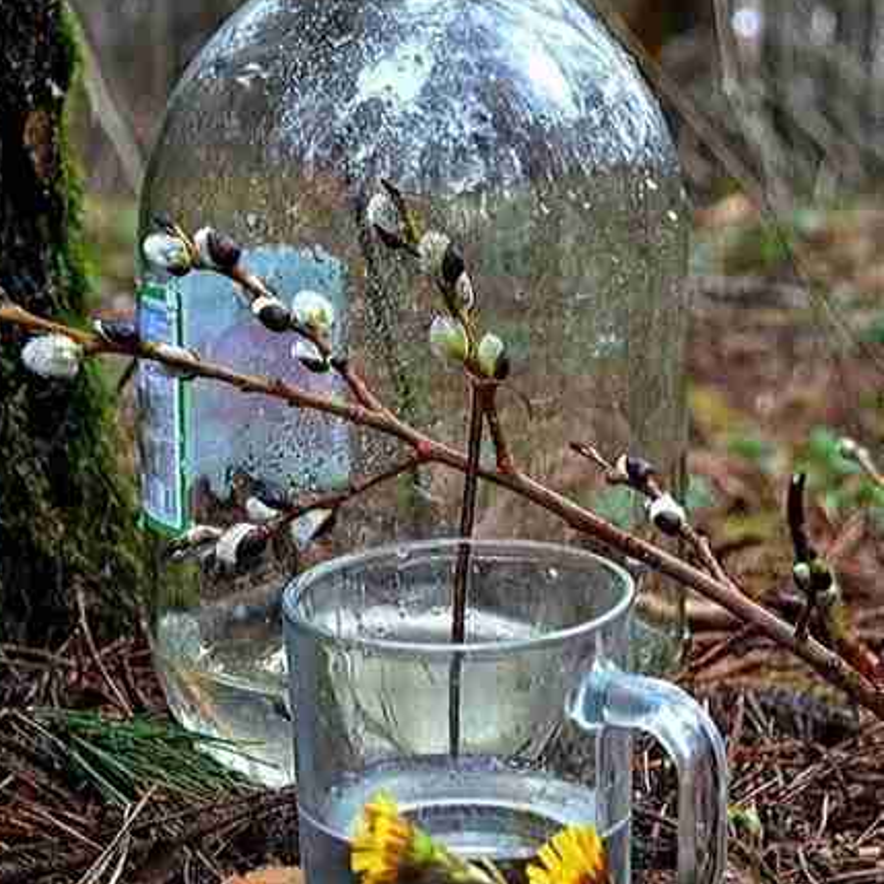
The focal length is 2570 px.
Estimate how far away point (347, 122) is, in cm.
72.7
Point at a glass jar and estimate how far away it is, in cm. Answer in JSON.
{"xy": [479, 170], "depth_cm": 73.5}
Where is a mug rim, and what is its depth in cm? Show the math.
Location: (452, 549)
Opposite edges: (283, 606), (633, 590)
Size in the image = sqrt((633 - 283)^2 + (606 - 590)^2) = 350 px
Physical size ≈ 7.9 cm
Distance = focal length * physical size / size in the image = 2570 * 7.9 / 350 = 58.0 cm
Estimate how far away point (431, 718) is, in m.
0.560
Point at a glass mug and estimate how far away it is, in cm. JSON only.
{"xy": [481, 788], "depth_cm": 57.2}
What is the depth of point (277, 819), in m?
0.649
